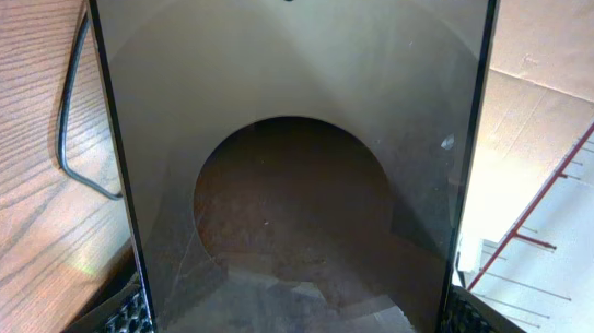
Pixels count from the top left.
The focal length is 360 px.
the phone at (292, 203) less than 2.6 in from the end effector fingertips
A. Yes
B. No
A.
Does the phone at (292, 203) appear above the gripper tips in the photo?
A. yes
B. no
A.
